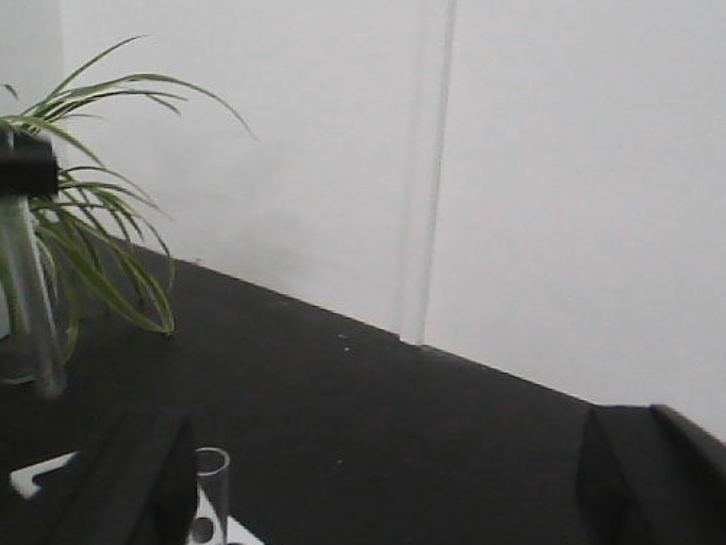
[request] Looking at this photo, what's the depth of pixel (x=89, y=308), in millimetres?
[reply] 903
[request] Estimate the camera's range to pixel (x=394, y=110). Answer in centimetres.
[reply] 83.6
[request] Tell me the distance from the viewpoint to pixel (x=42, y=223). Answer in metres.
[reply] 0.766
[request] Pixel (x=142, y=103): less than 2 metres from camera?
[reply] yes
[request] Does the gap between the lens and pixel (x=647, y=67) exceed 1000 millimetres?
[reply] no
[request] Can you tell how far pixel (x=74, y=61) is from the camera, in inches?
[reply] 47.1
